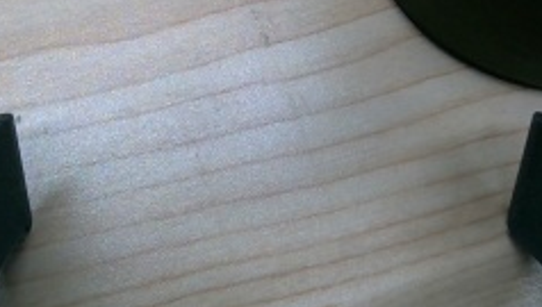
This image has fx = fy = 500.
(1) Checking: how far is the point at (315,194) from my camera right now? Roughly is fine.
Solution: Somewhere near 10 cm.
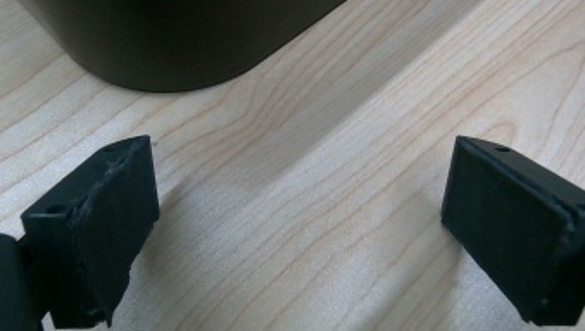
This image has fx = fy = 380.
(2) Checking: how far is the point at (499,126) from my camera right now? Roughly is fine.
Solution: Somewhere near 12 cm.
